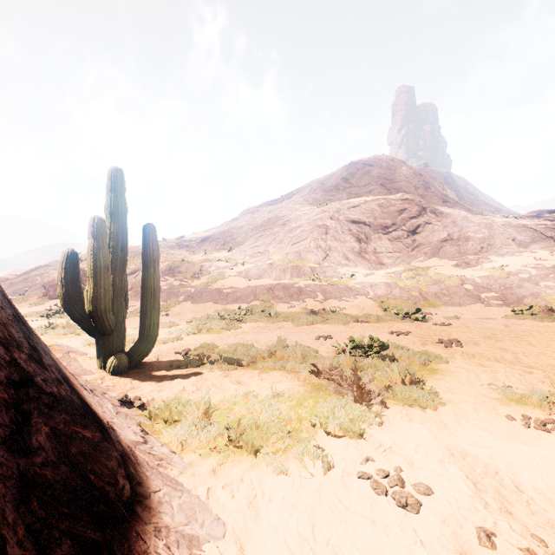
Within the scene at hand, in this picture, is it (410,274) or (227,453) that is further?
(410,274)

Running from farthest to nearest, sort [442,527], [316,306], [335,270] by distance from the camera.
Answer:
[335,270], [316,306], [442,527]

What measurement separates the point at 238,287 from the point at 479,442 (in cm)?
1687

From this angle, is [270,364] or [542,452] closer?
[542,452]

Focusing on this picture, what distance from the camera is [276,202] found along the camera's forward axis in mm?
50531

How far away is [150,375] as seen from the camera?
5195 millimetres

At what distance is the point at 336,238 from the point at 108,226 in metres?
21.3

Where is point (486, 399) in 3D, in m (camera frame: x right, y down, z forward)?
(3.13, 1.82, 4.15)

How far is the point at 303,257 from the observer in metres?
23.0

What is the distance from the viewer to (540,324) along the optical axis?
10.4 meters

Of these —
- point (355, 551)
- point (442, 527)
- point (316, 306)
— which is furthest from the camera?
point (316, 306)

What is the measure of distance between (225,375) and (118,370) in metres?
1.98

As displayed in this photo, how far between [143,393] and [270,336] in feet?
17.1

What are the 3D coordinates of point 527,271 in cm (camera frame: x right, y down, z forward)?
(1423, -32, 1579)

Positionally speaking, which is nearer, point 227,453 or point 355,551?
point 355,551

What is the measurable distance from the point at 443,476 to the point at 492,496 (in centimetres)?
33

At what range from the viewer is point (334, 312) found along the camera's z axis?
13805mm

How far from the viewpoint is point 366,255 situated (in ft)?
78.2

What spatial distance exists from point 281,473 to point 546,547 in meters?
1.80

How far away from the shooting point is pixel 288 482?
2.34 m

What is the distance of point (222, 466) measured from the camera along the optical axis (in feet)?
8.43

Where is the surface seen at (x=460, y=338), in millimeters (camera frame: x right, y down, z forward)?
(5510, 1837, 8336)

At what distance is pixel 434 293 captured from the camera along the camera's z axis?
51.8 ft
